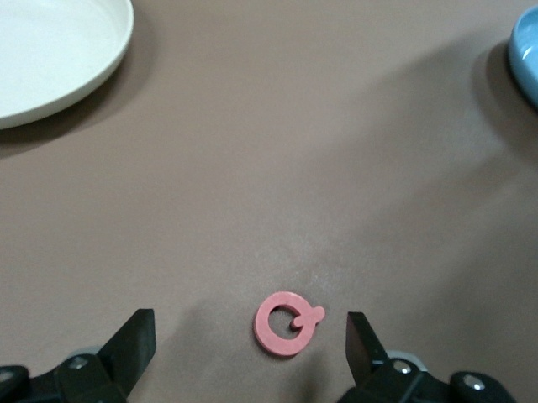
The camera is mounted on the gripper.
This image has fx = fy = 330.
**The cream plate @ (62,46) — how much sideways and how much up or down to line up? Report lengths in millimeters. Tell me briefly.**
About 153 millimeters left and 178 millimeters up.

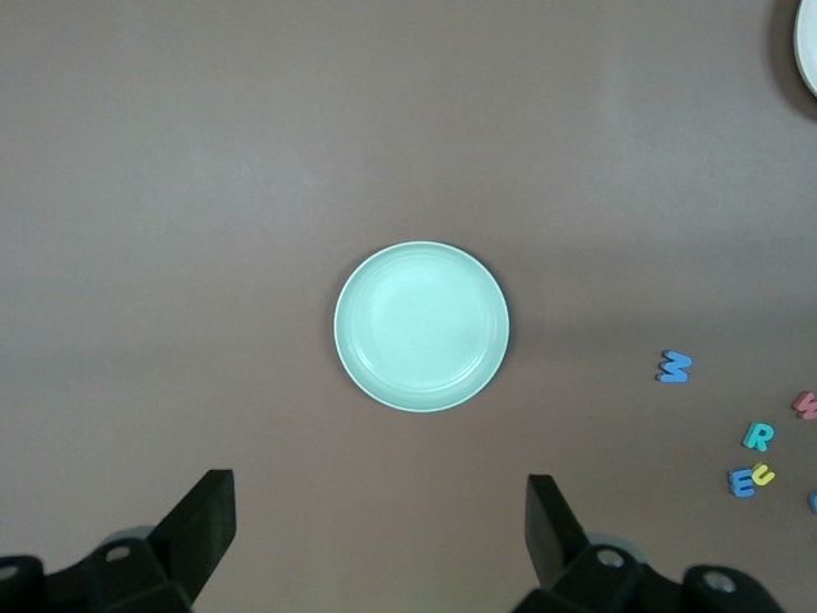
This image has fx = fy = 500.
**The mint green plate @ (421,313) — how much sideways and how much up or down to line up? Report lengths in millimeters. Tell me briefly.**
About 20 millimeters right and 23 millimeters up.

